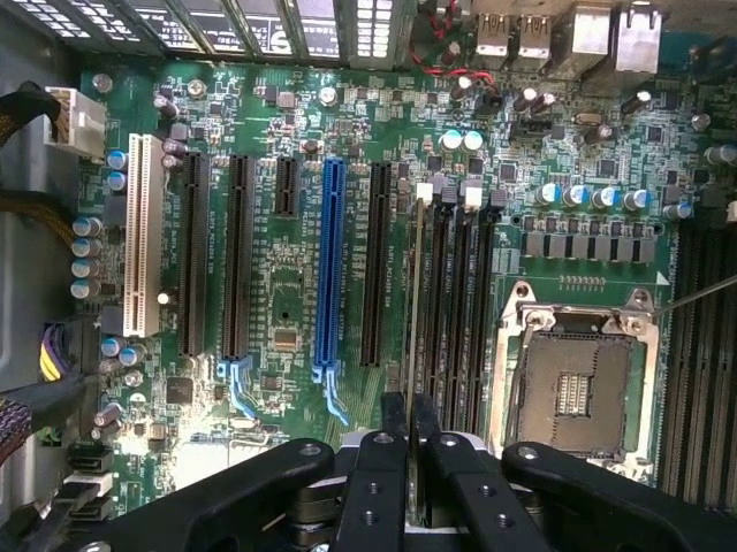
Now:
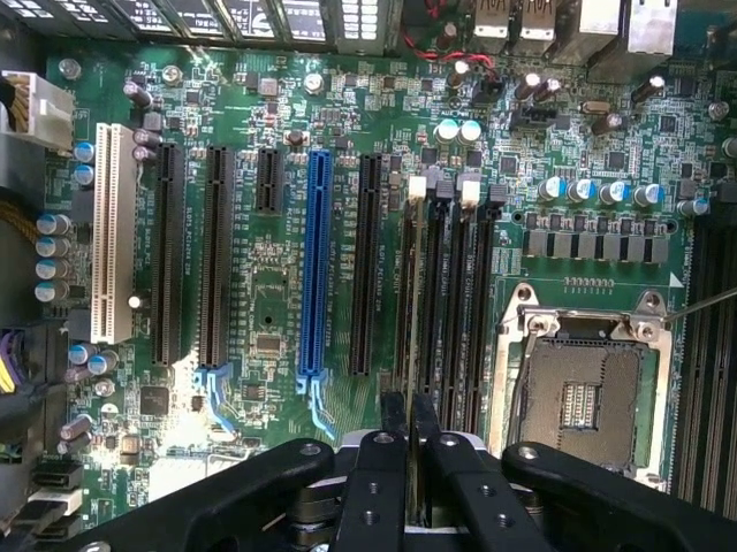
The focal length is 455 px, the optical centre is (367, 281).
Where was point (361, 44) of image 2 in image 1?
[372, 61]
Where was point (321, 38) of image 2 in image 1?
[335, 55]
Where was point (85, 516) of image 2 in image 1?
[115, 498]
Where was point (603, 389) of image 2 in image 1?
[595, 379]
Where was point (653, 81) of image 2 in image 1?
[640, 95]
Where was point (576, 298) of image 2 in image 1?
[570, 295]
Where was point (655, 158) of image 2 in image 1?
[643, 165]
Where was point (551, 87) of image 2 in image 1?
[546, 101]
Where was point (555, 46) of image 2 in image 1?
[551, 63]
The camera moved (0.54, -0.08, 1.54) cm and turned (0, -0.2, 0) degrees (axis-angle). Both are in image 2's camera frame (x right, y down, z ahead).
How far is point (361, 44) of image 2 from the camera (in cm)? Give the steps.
Same point in image 1: (372, 61)
Lens distortion: small
Corrected for the turn = (372, 61) rotated by (0, 0.2, 0) degrees = (374, 61)
Shift in y = 61 - 44 = 17 px
Pixels from centre = 61 - 281 = -220 px
Depth = (focal length × move down - pixels from centre × move ahead) / shift = (455 × (-0.08) - (-220) × 1.54) / 17 = (-36.4 - (-338.8)) / 17 = 302.4 / 17 = 17.8 cm
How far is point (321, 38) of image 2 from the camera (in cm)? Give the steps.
Same point in image 1: (335, 55)
Lens distortion: small
Corrected for the turn = (335, 55) rotated by (0, 0.2, 0) degrees = (337, 55)
Shift in y = 55 - 38 = 17 px
Pixels from centre = 55 - 281 = -226 px
Depth = (focal length × move down - pixels from centre × move ahead) / shift = (455 × (-0.08) - (-226) × 1.54) / 17 = (-36.4 - (-348.04)) / 17 = 311.64 / 17 = 18.3 cm
